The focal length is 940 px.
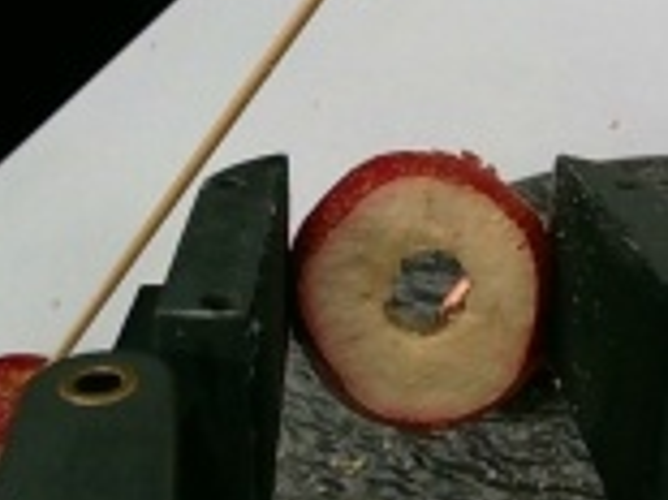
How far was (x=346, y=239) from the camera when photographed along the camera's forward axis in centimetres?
9.8

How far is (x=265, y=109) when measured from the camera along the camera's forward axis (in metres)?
0.425

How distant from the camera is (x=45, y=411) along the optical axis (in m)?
0.068

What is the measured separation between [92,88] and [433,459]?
0.387 m

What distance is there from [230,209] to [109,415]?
0.103ft

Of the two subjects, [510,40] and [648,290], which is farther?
[510,40]

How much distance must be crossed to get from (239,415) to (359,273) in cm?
2.7

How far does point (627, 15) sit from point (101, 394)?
311 mm

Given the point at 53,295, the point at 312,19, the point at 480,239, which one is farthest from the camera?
the point at 312,19

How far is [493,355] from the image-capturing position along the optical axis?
9.8 centimetres

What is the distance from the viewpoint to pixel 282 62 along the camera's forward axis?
1.478 ft

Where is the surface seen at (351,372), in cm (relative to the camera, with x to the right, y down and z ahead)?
(0.2, 1.3, 9.9)

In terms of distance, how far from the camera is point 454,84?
14.34 inches

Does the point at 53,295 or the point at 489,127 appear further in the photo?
the point at 53,295

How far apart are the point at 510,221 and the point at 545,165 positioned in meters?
0.216

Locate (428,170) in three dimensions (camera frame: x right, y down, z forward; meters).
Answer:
(0.010, -0.008, 0.098)

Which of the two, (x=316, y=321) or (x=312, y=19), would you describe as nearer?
(x=316, y=321)

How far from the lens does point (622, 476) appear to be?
85mm

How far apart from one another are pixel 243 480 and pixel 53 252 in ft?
1.247

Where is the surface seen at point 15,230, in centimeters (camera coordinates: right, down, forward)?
(-16.0, -1.0, 47.2)

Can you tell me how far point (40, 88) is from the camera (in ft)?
4.589

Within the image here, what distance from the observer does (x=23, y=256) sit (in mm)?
449

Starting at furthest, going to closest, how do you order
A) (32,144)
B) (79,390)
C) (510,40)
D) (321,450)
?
(32,144), (510,40), (321,450), (79,390)
